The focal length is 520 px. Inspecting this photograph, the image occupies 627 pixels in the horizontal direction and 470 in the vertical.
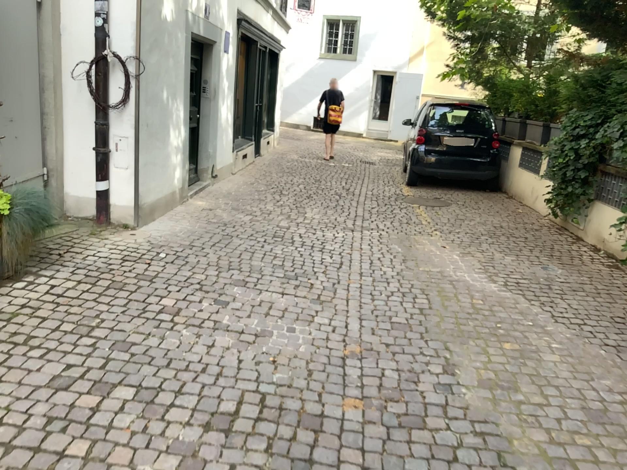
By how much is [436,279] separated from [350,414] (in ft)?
7.39

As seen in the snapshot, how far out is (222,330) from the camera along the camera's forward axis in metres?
3.08

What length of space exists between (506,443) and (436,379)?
0.54 metres

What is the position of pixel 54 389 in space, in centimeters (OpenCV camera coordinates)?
(-114, 69, 235)

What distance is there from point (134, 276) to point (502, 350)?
2490mm

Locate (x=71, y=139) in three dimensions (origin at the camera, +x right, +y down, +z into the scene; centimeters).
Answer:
(-214, -86, 473)

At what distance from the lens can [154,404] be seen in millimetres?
2320

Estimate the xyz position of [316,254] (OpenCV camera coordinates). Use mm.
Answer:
(69, 177, 4793)

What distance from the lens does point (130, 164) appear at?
15.4 ft

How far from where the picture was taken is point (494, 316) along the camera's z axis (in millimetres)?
3701

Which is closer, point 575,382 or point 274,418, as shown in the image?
point 274,418

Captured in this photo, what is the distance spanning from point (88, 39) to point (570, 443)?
4.61 metres

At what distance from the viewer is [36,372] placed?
2461 mm

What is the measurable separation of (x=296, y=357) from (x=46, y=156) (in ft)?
10.0

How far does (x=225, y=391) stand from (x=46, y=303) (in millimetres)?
1377

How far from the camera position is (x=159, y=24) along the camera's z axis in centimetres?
466

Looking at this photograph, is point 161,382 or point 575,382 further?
point 575,382

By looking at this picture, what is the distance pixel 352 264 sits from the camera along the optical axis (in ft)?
15.3

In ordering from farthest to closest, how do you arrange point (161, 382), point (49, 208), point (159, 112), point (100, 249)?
point (159, 112)
point (100, 249)
point (49, 208)
point (161, 382)

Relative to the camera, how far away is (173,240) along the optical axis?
462 cm

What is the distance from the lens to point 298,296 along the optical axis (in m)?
3.76

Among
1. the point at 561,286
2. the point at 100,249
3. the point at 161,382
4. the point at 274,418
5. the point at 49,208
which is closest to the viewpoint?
the point at 274,418
